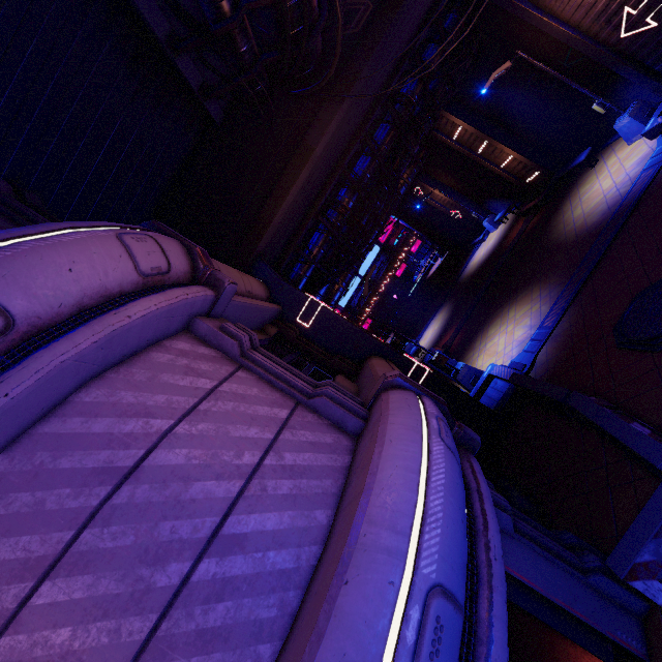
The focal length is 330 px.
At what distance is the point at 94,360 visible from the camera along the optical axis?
3.42 m

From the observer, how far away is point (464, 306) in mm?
21359

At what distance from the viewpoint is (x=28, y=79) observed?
5.78 meters

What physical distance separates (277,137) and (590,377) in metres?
10.8

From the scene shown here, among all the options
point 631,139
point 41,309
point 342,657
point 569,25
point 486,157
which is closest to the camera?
point 342,657

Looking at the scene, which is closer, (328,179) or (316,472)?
(316,472)

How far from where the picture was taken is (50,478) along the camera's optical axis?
2961 mm

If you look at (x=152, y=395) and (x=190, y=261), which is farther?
(x=190, y=261)

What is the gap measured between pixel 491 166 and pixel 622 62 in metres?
8.78

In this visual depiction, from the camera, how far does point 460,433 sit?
16.8 ft

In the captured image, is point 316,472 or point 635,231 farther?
point 635,231

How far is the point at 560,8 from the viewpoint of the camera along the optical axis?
11305mm

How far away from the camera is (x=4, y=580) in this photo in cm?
267

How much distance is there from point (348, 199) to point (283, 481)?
1239 centimetres

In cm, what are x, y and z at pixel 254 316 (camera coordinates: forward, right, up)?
(787, -181, 36)

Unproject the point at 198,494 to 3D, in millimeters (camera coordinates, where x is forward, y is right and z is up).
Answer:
(3252, -1306, -1611)

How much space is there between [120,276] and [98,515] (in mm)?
2508

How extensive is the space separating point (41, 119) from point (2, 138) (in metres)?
0.78

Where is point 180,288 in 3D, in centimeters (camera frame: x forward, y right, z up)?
(451, -205, 59)

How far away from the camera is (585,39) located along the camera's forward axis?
1155cm

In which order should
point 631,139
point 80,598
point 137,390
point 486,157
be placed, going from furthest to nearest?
1. point 486,157
2. point 631,139
3. point 137,390
4. point 80,598

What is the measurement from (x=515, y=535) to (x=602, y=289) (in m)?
8.28

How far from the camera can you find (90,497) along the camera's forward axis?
2.97m
